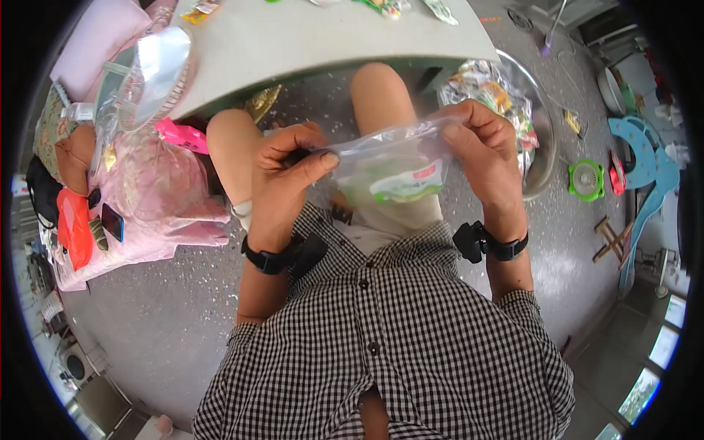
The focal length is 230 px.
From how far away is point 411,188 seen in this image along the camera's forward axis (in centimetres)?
24.7

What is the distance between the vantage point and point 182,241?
18.61 inches

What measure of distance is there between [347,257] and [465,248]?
0.183 m

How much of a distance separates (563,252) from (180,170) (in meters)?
1.761

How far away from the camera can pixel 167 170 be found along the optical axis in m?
0.402

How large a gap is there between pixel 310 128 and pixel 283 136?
0.083 ft

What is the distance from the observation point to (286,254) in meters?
0.274

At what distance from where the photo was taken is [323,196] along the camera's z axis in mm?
552

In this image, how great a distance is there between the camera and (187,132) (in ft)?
1.151

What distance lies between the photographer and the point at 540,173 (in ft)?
2.248

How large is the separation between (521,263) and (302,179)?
29.2 cm

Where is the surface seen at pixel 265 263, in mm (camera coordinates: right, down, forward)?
(-105, 52, 251)

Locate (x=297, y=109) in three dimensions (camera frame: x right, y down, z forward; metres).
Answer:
(-0.211, -0.416, 0.752)

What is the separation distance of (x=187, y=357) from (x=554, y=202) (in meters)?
2.211

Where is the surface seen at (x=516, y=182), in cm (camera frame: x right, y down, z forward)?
(15.7, -3.7, 17.3)

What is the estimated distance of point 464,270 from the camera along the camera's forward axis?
864 mm

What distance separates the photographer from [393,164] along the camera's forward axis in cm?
25.9
